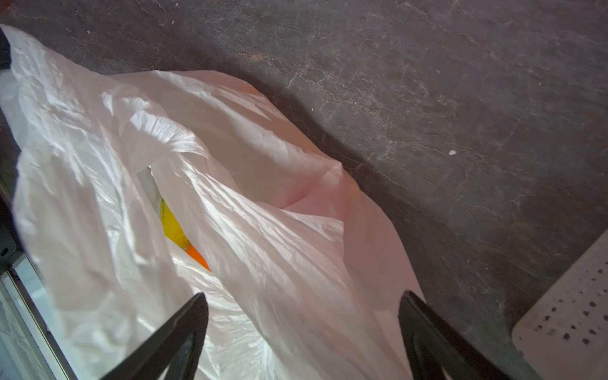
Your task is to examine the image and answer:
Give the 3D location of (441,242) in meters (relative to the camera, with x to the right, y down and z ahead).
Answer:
(0.152, 0.058, 0.230)

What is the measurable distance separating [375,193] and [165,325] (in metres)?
0.220

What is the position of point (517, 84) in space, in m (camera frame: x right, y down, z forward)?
(0.256, -0.111, 0.251)

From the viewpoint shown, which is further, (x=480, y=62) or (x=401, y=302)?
(x=480, y=62)

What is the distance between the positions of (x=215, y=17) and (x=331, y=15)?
6.60 inches

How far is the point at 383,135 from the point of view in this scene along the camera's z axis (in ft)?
0.840

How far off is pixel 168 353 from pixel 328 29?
0.340 meters

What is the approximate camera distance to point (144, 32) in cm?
31.7

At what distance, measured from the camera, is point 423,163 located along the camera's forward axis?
24.6cm

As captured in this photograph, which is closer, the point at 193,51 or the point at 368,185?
the point at 368,185

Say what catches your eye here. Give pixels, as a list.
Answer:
- fruit (174, 223)

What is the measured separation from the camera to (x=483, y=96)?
0.828ft

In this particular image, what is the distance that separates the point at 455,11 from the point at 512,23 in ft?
0.224

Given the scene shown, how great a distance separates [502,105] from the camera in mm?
248

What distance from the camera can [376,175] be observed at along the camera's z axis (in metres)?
0.249

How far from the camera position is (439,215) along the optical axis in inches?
9.25

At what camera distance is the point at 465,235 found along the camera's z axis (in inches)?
9.02

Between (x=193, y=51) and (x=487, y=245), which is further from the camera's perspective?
(x=193, y=51)
